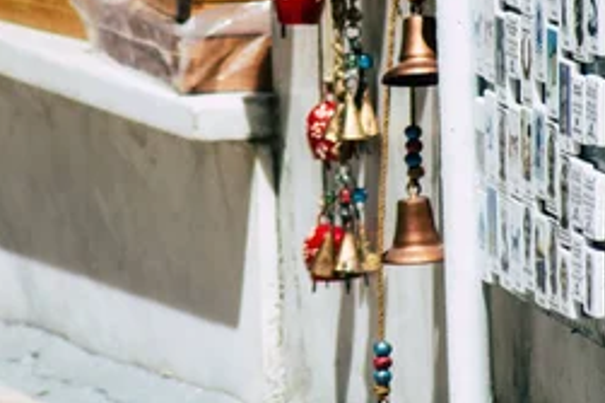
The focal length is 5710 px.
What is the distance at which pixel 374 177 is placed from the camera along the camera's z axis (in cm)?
1188

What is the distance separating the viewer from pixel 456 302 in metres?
11.0

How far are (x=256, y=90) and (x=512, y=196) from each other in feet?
7.14

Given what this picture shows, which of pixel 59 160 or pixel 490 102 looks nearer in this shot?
pixel 490 102

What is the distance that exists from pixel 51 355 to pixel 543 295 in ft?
13.4

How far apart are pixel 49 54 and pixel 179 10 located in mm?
980

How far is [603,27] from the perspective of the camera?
9.71m

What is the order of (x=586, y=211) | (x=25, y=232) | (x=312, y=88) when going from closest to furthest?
(x=586, y=211), (x=312, y=88), (x=25, y=232)

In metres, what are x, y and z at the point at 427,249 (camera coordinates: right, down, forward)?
(0.24, 0.09, 11.13)

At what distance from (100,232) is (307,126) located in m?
2.33

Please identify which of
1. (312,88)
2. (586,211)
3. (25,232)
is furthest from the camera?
(25,232)

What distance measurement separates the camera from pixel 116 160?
13.8 m

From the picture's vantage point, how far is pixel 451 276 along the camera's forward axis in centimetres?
1102

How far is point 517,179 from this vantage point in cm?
1057

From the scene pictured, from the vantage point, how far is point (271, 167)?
41.5 ft

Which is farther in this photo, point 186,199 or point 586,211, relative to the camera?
point 186,199

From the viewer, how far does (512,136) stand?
10605 millimetres

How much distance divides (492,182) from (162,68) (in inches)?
83.9

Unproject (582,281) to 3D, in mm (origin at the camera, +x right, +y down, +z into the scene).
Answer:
(492, 140, 10041)

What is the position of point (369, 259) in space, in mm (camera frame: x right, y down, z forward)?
(136, 117, 11504)

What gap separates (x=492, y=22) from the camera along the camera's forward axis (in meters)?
10.7

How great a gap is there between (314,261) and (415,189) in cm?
40
